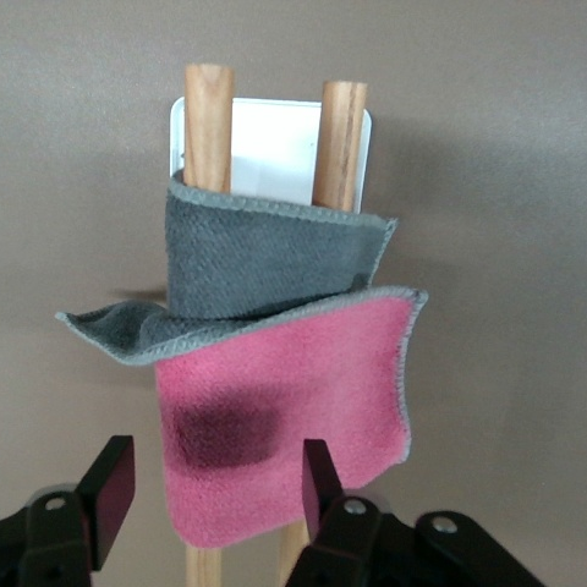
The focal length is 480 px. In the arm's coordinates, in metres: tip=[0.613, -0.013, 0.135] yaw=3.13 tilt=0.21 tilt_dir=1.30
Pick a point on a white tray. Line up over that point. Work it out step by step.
White tray: pixel (274, 131)
Spot straight below the gripper: (219, 468)
Gap right in the image ~ 0.021 m
Gap up in the image ~ 0.119 m
Image right, in the arm's axes = (cos(yaw), sin(yaw)) = (cos(3.13), sin(3.13)) = (-1.000, 0.012)
Image up, in the arm's axes = (-sin(yaw), cos(yaw)) = (-0.012, -1.000)
Move = gap right * image right + gap up * image up = 0.021 * (-1.000, 0.012) + 0.119 * (-0.012, -1.000) = (-0.022, -0.119) m
Goal = tip + move = (0.613, -0.013) + (-0.022, -0.119) = (0.591, -0.132) m
Length of the move = sqrt((-0.022)**2 + (-0.119)**2) = 0.121 m
Lined up to begin with (within 0.02 m)? 0.121 >= 0.02, so no
